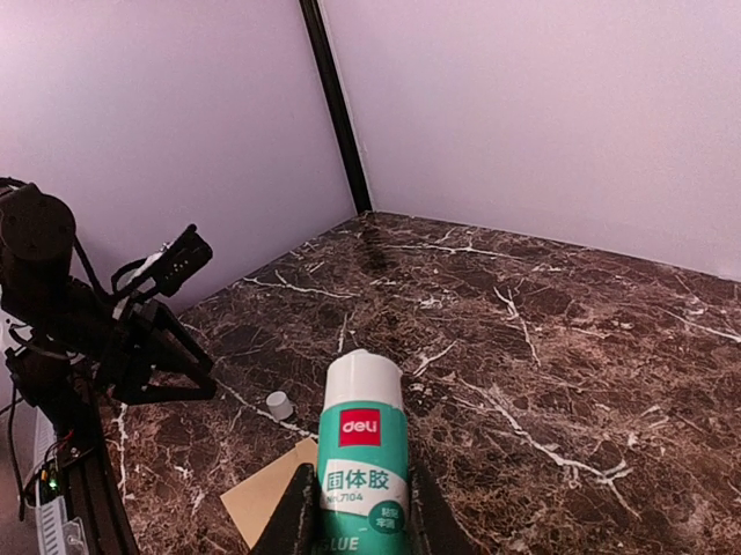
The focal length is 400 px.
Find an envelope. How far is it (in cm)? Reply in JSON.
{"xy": [250, 502], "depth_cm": 31.4}
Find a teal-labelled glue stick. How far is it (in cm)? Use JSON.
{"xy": [364, 451], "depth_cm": 8.4}
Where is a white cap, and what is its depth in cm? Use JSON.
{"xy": [361, 376], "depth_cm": 10.1}
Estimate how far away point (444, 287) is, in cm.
56.4
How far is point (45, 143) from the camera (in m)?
0.52
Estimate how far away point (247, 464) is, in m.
0.36
